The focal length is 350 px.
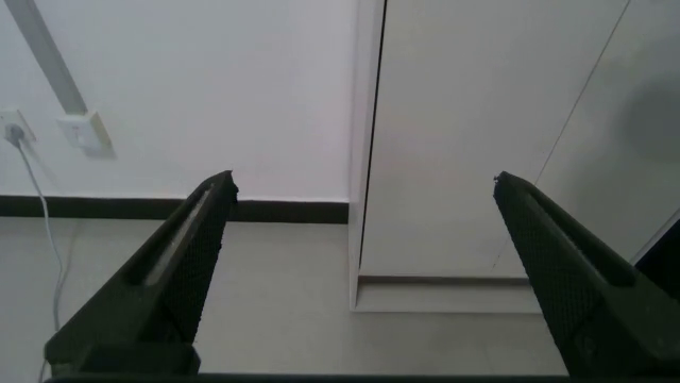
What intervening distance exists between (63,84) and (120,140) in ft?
0.398

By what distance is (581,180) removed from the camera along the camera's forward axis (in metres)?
0.422

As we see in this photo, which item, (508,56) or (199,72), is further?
(199,72)

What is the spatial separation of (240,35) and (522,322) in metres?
0.699

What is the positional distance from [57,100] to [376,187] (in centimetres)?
55.9

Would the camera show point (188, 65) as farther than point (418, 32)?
Yes

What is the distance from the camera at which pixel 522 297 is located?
2.150ft

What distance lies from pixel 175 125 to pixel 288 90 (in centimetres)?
21.7

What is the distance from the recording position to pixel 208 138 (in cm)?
63.8

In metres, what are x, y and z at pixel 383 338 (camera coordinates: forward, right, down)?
(0.597, 0.081, 0.246)

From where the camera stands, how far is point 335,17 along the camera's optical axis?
1.688ft

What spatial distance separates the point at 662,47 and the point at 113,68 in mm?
720

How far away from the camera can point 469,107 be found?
0.358 m

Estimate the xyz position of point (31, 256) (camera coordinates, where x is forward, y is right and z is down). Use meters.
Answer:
(0.681, -0.610, 0.118)

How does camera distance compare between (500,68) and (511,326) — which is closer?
(500,68)

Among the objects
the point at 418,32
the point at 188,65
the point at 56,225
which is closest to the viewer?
the point at 418,32

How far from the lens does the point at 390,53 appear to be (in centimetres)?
31.8

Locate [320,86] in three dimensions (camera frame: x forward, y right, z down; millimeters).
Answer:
(578, -27, -187)

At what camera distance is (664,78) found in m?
0.341

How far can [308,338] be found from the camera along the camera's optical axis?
59.2 cm

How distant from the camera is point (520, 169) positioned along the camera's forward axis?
412 mm

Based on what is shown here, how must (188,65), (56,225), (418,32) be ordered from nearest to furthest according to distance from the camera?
(418,32) < (188,65) < (56,225)

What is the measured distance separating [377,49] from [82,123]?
554mm
